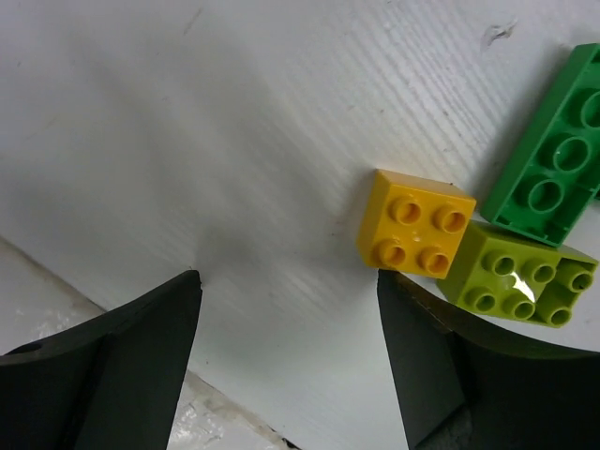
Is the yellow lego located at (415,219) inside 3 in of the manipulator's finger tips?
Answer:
Yes
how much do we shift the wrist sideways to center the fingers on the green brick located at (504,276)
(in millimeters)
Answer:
right 78
